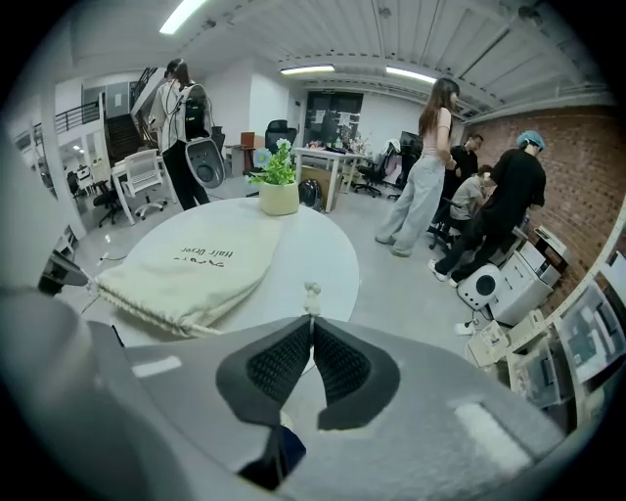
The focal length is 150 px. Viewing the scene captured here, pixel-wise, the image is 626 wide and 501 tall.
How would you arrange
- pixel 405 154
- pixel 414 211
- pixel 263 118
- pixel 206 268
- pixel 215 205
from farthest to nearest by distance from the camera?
1. pixel 263 118
2. pixel 405 154
3. pixel 414 211
4. pixel 215 205
5. pixel 206 268

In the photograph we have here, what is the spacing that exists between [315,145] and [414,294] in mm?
2075

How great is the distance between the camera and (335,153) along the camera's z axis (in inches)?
59.55

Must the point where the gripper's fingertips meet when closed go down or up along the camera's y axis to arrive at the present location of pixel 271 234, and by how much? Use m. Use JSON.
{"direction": "up", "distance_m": 0.075}

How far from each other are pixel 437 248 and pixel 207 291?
90.27 inches

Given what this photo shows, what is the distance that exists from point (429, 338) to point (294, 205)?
3.755 feet

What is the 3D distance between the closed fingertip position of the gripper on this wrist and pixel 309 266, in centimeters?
13.6

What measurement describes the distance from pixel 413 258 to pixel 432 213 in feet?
1.741

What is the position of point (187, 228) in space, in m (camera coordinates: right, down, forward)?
(-0.295, -0.038, 0.287)

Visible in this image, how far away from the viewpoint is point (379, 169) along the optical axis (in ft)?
8.325

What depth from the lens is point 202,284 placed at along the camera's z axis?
171 millimetres

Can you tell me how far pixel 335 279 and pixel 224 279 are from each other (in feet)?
0.535

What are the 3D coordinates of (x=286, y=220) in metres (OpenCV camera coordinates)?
(-0.065, -0.060, 0.358)

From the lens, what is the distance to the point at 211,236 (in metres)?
0.272

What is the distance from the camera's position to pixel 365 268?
3.951 feet

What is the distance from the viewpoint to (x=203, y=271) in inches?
7.52

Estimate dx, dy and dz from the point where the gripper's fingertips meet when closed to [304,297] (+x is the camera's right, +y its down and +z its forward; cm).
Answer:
(-0.4, 1.9, 8.7)

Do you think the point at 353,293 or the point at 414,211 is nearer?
the point at 353,293

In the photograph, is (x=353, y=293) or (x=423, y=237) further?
(x=423, y=237)

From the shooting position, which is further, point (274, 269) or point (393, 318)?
point (393, 318)

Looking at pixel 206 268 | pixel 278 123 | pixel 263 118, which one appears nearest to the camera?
pixel 206 268

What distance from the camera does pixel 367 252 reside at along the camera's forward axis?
1.375 metres

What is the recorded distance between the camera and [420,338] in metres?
0.733

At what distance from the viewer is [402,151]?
235.8 centimetres

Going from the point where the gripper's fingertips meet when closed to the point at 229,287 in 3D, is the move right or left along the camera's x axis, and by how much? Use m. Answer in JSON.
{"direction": "left", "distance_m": 0.104}

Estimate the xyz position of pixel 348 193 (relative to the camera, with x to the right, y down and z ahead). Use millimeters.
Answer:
(714, -1021, 2795)

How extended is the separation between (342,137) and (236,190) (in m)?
2.113
